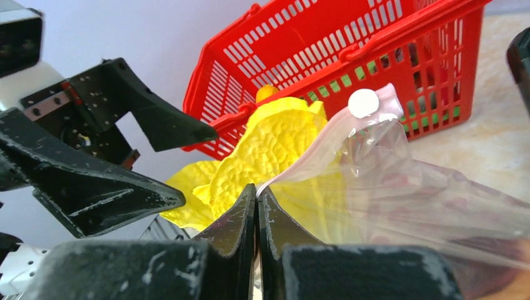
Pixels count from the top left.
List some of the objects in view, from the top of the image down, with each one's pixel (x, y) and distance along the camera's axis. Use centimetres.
- red plastic basket: [325, 50]; 61.1 cm
- yellow object: [267, 90]; 65.3 cm

